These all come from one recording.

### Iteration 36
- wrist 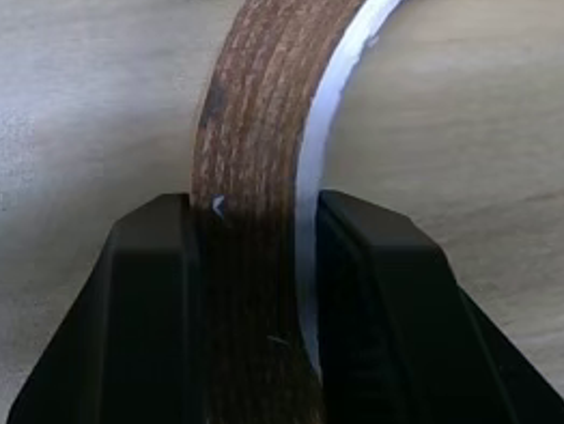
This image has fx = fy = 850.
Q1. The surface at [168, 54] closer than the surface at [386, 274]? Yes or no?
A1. No

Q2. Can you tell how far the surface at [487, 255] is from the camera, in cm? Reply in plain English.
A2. I'd estimate 11.3 centimeters.


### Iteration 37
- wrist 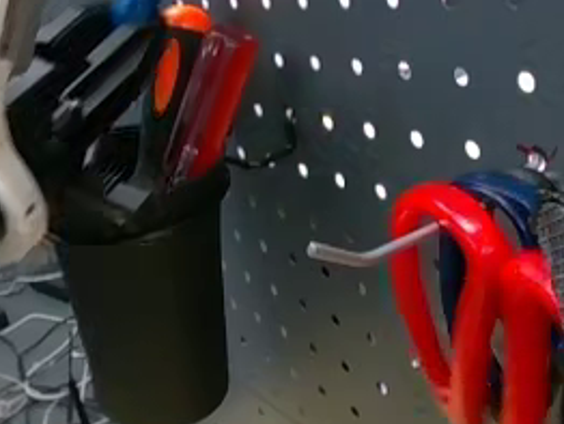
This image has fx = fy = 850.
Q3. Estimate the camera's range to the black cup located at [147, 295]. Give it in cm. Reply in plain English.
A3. 33.1 centimeters from the camera.

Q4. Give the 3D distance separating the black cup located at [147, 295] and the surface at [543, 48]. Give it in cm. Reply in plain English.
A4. They're about 17.6 centimeters apart.

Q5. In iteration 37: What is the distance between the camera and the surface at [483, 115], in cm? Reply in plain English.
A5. The depth is 25.1 centimeters.

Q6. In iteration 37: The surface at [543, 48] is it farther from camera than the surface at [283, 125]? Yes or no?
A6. No

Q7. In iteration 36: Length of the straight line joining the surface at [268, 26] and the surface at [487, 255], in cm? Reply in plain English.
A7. 4.1 centimeters or so.

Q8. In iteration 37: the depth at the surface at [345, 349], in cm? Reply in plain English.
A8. 38.2 centimeters from the camera.

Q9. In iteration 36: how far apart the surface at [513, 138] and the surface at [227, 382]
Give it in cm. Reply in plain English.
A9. I'd say 4.9 centimeters.

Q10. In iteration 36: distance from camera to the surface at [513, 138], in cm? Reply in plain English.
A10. Around 11.4 centimeters.

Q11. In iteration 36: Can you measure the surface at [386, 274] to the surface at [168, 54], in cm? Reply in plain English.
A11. approx 4.3 centimeters

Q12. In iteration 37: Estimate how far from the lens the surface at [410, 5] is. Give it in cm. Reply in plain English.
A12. About 25.7 centimeters from the camera.

